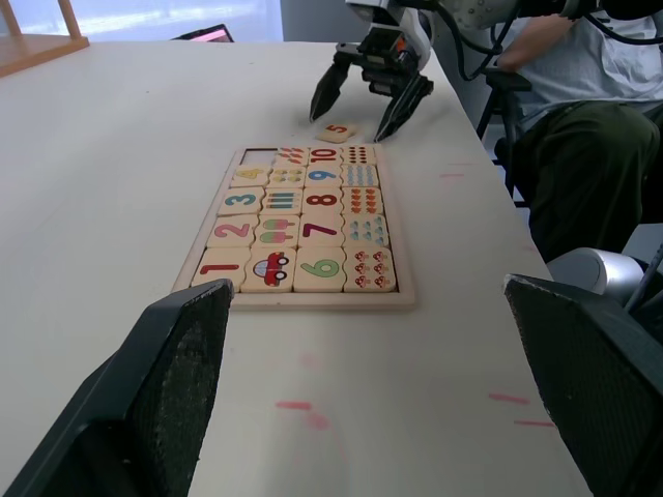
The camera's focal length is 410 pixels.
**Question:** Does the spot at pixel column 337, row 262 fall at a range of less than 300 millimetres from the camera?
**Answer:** yep

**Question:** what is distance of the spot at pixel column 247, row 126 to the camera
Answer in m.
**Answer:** 0.410 metres

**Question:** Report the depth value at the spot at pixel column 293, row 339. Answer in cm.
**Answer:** 19.6 centimetres

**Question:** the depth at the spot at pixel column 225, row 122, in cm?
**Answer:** 41.8 centimetres

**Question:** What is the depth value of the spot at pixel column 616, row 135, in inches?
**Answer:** 31.9 inches

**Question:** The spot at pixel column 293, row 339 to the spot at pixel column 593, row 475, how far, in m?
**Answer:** 0.141 metres

